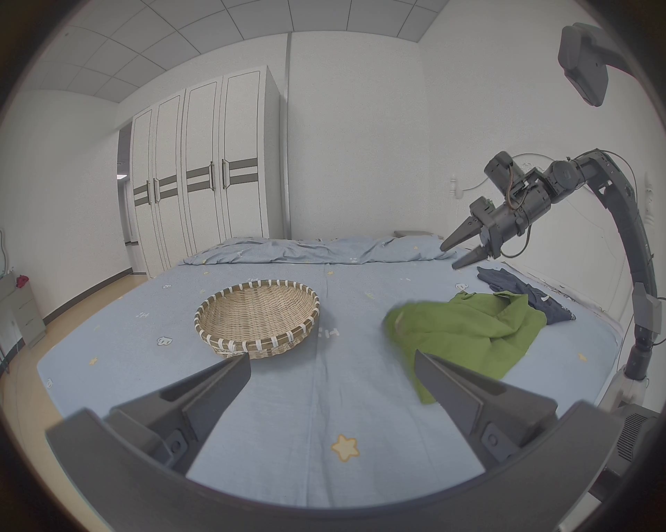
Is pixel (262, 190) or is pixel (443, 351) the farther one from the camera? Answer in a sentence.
Comparing how far pixel (262, 190) and pixel (443, 351) are from the camera, the farther is pixel (262, 190).

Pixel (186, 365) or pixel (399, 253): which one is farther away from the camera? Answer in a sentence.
Of pixel (186, 365) and pixel (399, 253), the one with the larger depth is pixel (399, 253).

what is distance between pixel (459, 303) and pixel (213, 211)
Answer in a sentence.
In the real scene, pixel (459, 303) and pixel (213, 211) are separated by 1.679 meters, point to point.

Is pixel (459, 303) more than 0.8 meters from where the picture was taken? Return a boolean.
false

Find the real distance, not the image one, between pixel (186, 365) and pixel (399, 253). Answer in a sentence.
distance from pixel (186, 365) to pixel (399, 253) is roughly 0.960 meters

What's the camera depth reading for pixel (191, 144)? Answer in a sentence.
The estimated depth of pixel (191, 144) from the camera is 1.080 meters.

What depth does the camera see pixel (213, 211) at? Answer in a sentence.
The distance from the camera to pixel (213, 211) is 1.288 meters.

